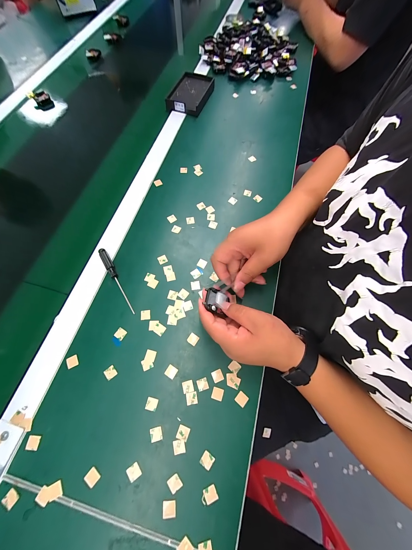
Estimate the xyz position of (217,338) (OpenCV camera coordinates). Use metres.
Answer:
(0.015, 0.082, 0.242)

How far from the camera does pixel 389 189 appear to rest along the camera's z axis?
181 millimetres

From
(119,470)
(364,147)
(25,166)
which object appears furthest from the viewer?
(25,166)

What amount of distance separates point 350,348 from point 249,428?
0.17 m

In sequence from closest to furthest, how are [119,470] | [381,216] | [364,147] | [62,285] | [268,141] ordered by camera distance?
[381,216]
[364,147]
[119,470]
[62,285]
[268,141]

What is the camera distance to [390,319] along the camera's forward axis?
17.2 cm

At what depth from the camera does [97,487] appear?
238 mm

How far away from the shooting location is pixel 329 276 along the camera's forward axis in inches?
9.95

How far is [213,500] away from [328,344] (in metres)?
0.24

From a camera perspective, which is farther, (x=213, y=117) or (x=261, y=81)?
(x=261, y=81)

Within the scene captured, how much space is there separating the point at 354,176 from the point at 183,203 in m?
0.28

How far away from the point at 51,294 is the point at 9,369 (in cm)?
12.4

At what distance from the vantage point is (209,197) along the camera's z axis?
15.87 inches

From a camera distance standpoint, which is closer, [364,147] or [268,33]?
[364,147]

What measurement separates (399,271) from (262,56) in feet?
2.50

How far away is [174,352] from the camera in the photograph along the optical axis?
0.960ft

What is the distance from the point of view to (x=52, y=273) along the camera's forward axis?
0.35 metres

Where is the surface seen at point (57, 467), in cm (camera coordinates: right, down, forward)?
(-19.1, 24.8, 24.4)

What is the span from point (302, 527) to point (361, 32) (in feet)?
5.43

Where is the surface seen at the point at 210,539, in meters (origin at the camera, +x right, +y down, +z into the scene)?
(0.005, 0.314, 0.224)

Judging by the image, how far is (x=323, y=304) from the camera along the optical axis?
0.26 meters

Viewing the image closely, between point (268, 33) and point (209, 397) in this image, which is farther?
point (268, 33)

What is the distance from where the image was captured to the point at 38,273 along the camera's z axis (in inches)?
13.28
